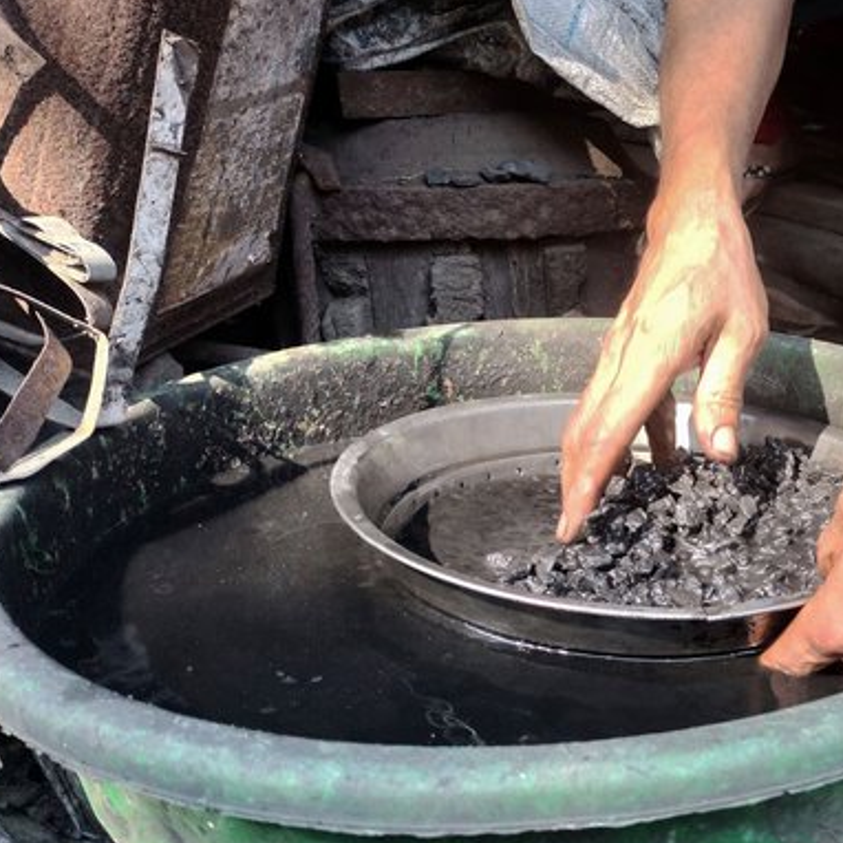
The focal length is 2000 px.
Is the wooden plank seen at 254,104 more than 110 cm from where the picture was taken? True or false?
True.

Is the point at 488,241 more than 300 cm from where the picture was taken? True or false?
False.

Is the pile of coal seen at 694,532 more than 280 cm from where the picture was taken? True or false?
False.

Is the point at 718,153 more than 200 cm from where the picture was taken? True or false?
False.

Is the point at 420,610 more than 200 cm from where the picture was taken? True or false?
False.

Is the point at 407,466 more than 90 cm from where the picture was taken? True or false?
True.

